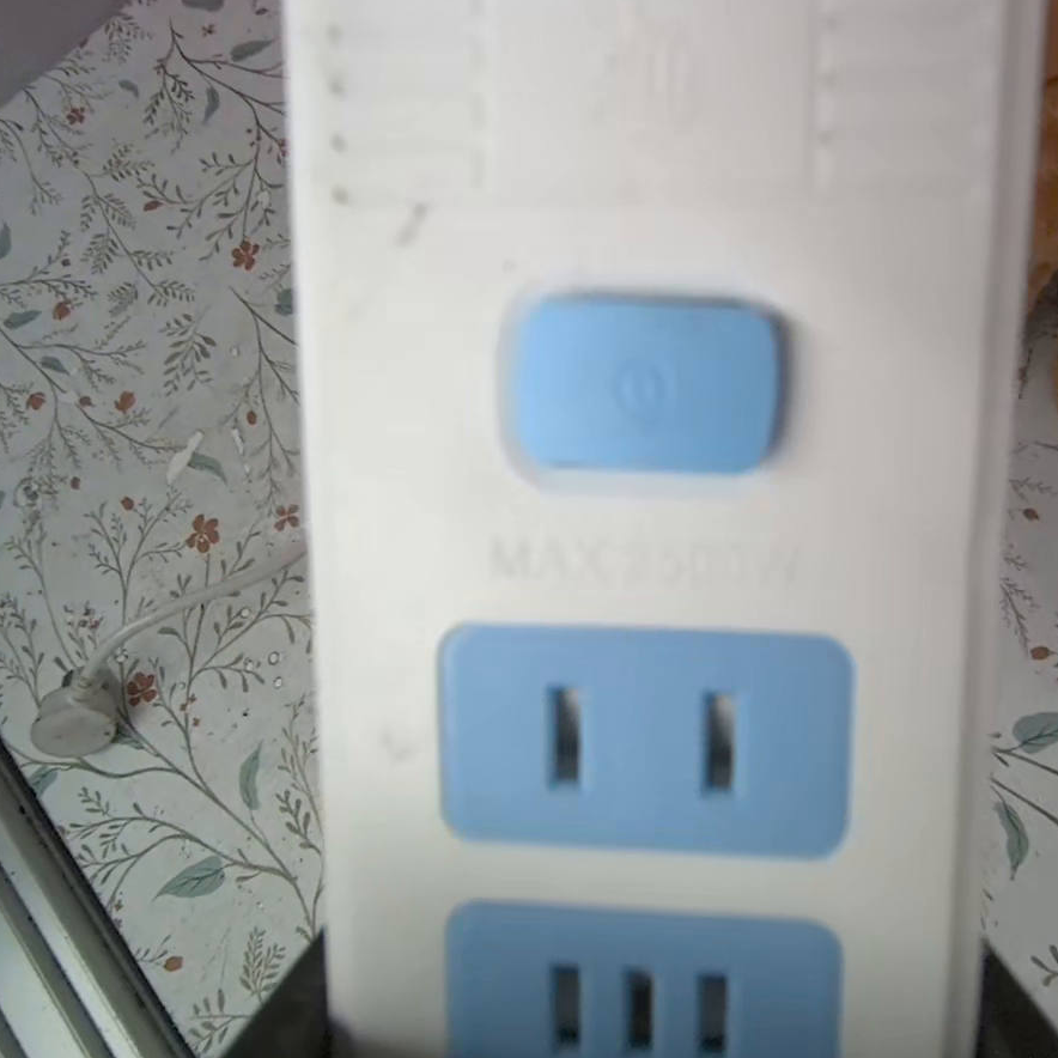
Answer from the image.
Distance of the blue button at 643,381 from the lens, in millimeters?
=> Somewhere near 57 millimeters.
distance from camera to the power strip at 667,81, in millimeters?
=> I'd say 56 millimeters.
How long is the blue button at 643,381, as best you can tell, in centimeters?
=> 1.9 centimeters end to end.
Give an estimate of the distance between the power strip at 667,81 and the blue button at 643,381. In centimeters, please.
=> Close to 1.9 centimeters.
